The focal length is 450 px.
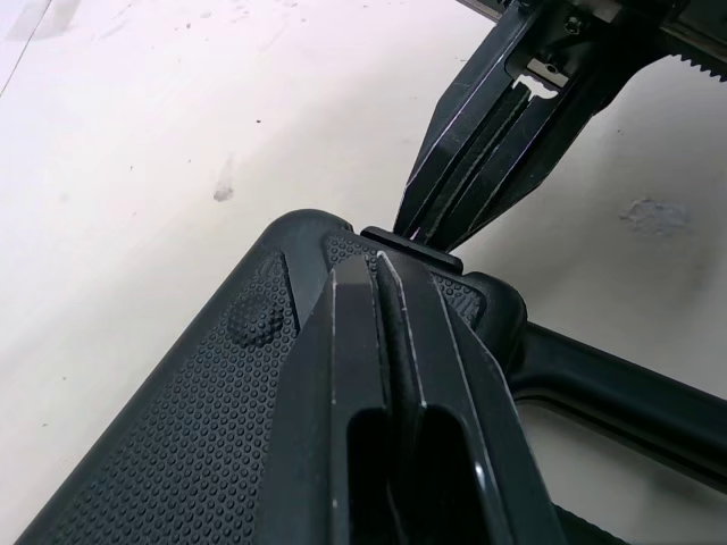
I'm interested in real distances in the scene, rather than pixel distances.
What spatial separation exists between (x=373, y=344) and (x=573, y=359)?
2.44 inches

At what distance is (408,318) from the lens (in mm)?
70

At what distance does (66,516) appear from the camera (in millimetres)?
86

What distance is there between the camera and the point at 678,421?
9.8cm

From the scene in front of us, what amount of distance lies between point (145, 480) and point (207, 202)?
15.2 cm

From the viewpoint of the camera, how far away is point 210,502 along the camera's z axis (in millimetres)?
82

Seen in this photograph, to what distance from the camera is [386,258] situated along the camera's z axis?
99 mm

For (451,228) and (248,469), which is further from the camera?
(451,228)

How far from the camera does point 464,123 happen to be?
0.12 m

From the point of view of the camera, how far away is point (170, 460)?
0.09 m

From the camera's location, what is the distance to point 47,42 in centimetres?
34.0

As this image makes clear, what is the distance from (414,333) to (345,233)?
5.1 centimetres

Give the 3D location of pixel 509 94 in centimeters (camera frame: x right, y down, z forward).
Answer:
(3.9, -4.7, 11.9)

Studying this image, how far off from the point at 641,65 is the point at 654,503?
11.4cm

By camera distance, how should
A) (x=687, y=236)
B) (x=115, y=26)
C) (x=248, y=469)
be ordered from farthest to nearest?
1. (x=115, y=26)
2. (x=687, y=236)
3. (x=248, y=469)

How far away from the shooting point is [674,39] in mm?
103

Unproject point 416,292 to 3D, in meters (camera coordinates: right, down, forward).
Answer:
(0.009, 0.004, 0.079)

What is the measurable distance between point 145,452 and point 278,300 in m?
0.04

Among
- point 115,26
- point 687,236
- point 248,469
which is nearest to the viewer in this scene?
point 248,469

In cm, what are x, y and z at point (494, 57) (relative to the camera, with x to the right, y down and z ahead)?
(3.5, -5.7, 11.8)

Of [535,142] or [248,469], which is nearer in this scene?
[248,469]

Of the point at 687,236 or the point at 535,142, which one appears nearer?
the point at 535,142

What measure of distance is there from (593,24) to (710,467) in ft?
0.37
